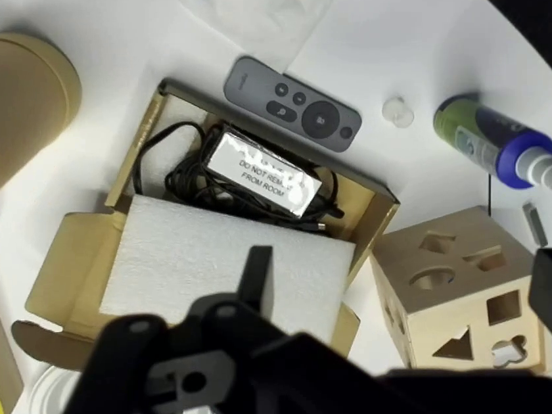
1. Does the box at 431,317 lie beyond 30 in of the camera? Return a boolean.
False
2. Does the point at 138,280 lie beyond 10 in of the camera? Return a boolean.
True
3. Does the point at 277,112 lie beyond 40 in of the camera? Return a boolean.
False
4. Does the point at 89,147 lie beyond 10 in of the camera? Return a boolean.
True
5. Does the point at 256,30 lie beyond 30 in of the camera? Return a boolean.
False
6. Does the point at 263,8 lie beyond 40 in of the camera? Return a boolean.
False
